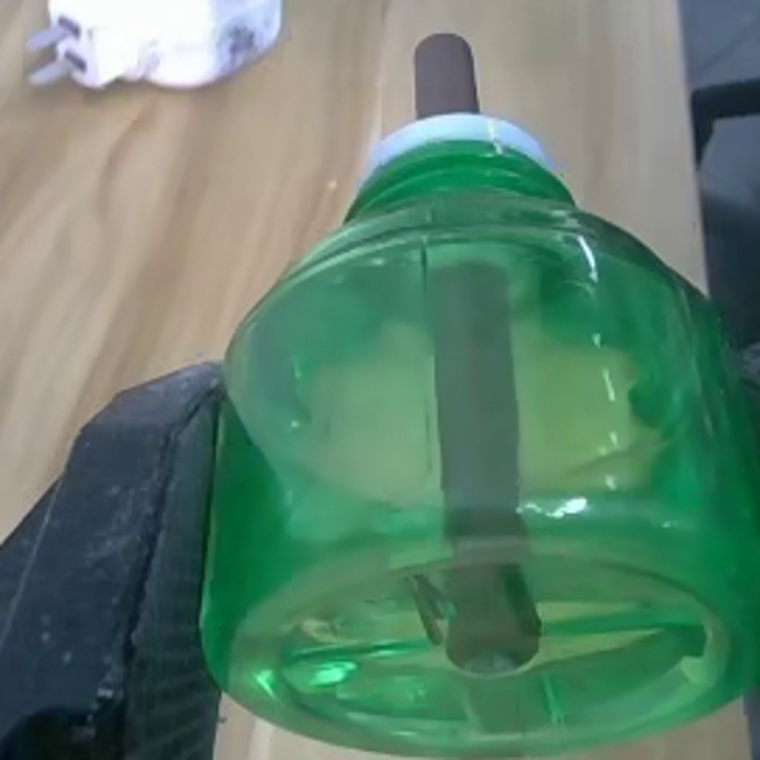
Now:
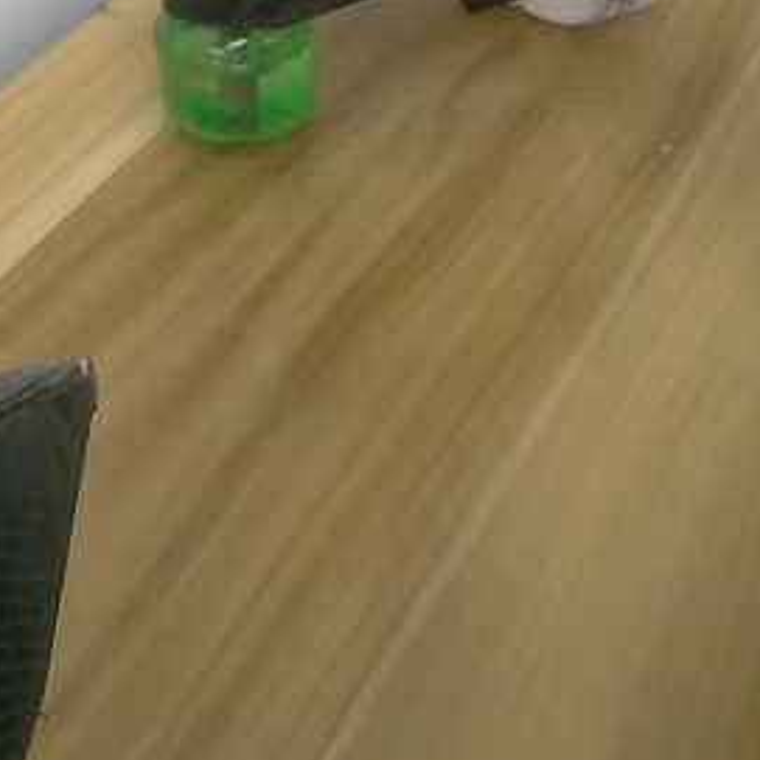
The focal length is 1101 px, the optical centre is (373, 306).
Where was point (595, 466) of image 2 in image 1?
hidden
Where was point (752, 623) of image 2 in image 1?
hidden
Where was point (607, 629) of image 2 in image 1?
hidden
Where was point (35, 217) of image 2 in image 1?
out of view
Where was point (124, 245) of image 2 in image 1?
out of view
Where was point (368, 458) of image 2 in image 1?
hidden
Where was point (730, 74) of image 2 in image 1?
[366, 92]
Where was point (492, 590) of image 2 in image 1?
hidden
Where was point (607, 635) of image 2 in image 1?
hidden
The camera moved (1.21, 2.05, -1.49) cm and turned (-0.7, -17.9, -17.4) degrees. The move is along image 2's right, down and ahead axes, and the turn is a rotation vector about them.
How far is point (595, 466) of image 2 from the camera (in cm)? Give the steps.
In image 1: hidden, so can't triangulate
Depth ≈ 26.4 cm
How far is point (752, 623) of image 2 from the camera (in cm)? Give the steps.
In image 1: hidden, so can't triangulate
Depth ≈ 24.0 cm
